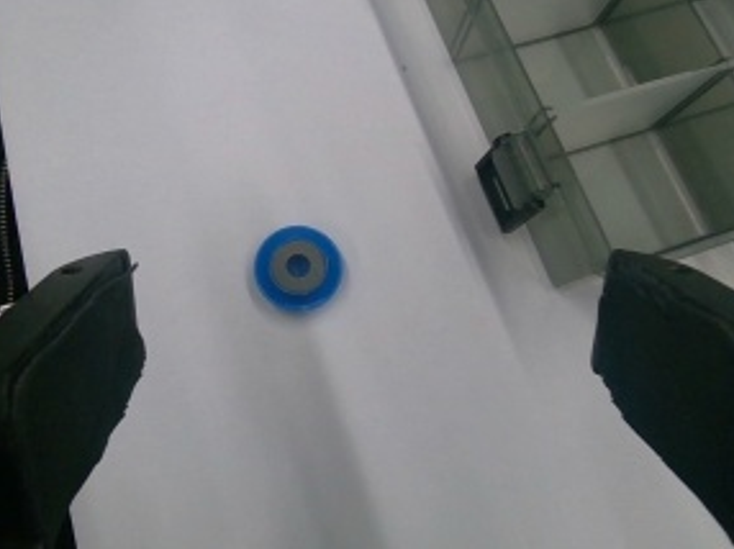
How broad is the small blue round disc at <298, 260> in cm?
approximately 2.9 cm
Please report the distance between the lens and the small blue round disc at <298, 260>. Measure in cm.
approximately 18.6 cm
